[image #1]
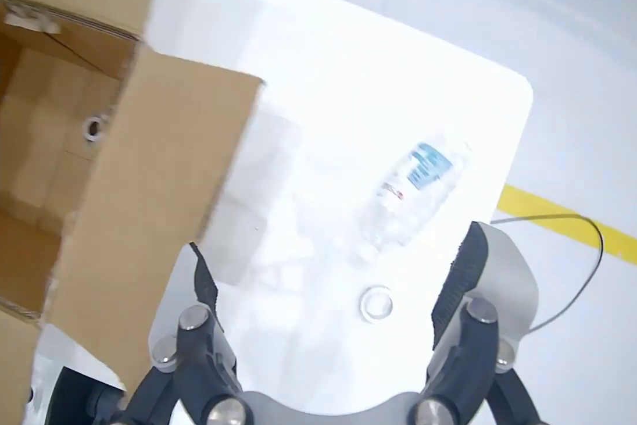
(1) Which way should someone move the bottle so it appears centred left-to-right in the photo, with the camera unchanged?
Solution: Left
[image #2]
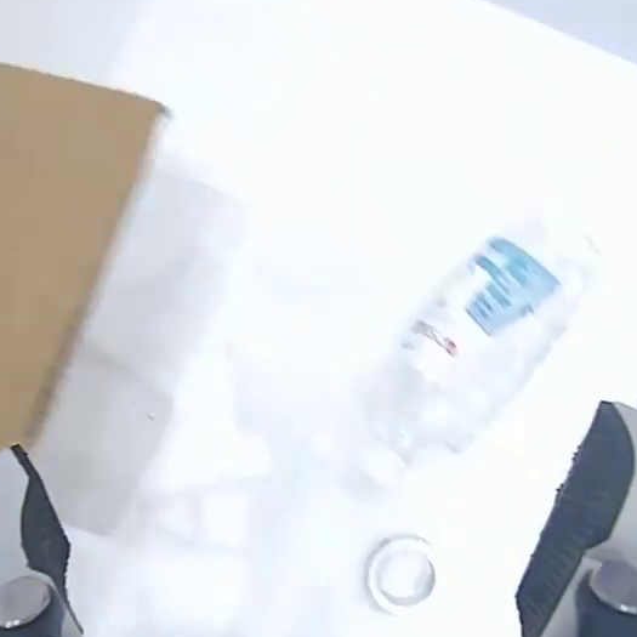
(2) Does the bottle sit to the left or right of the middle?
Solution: Right
